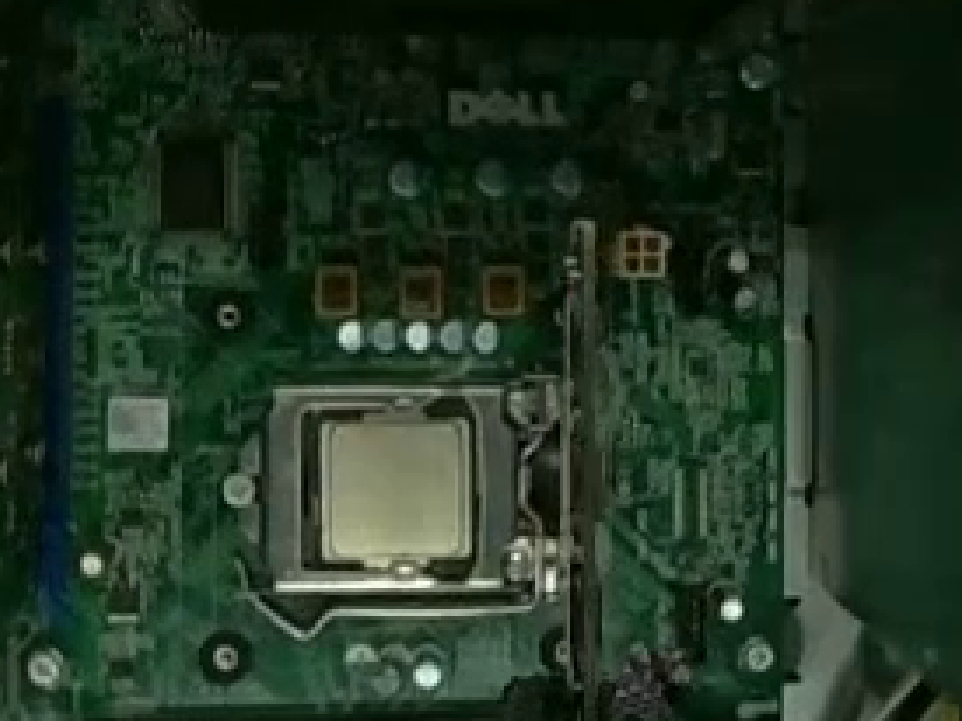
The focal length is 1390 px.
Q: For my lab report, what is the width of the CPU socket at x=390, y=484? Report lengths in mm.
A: 55 mm
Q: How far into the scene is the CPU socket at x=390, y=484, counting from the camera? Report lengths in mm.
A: 304 mm
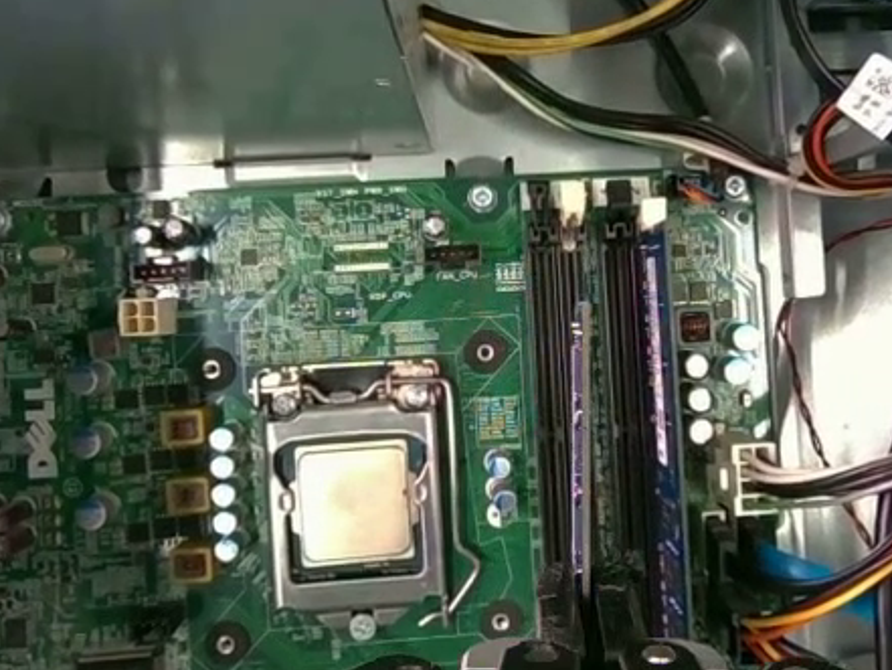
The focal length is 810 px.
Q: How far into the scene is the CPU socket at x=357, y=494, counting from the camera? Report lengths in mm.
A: 216 mm
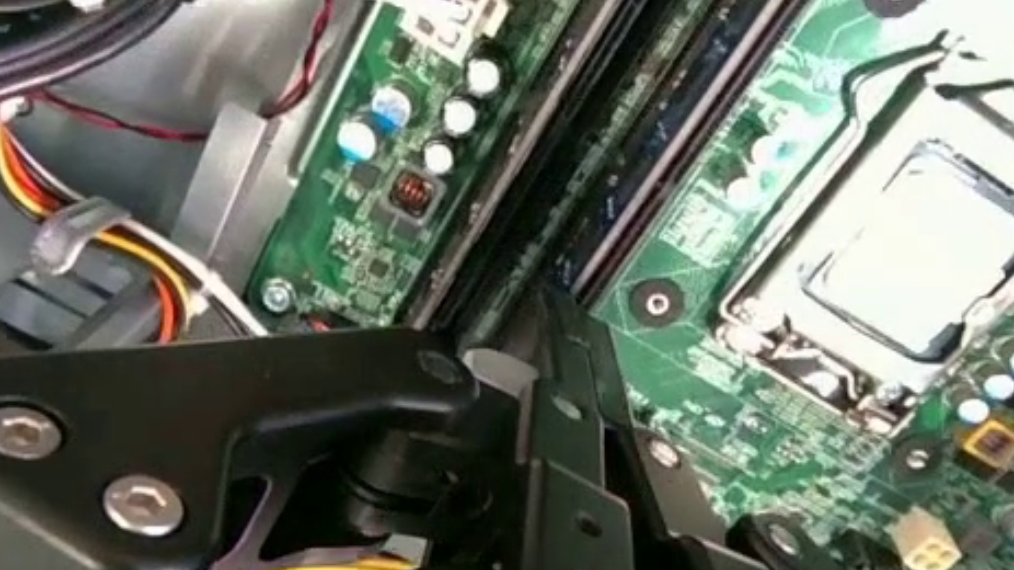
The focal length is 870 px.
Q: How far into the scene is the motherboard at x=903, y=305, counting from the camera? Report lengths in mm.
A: 182 mm
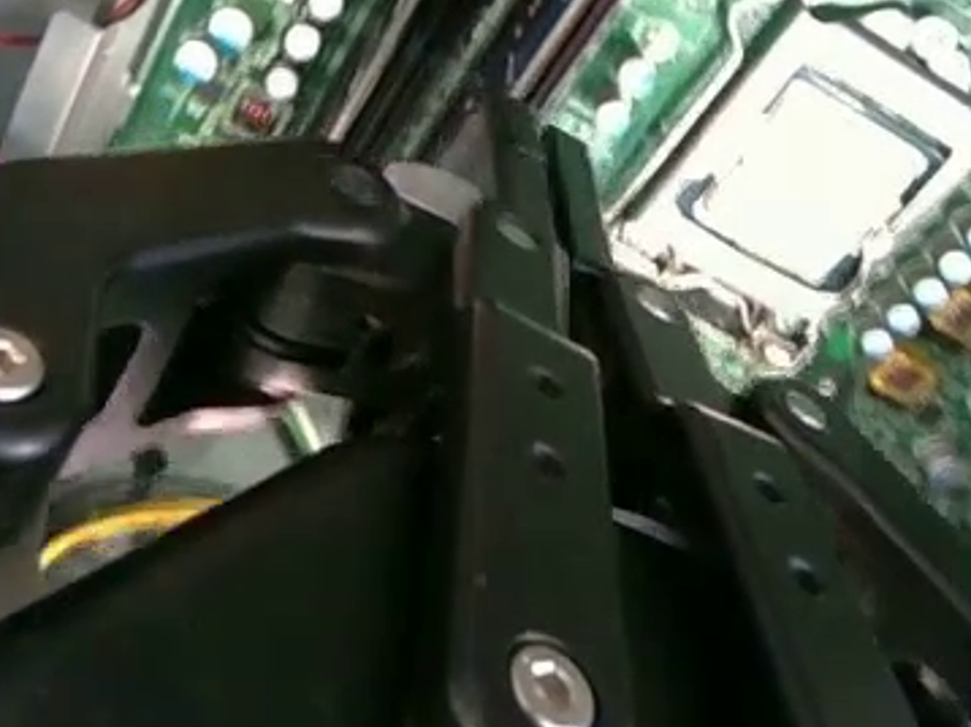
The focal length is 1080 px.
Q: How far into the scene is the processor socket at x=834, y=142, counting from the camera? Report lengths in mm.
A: 198 mm
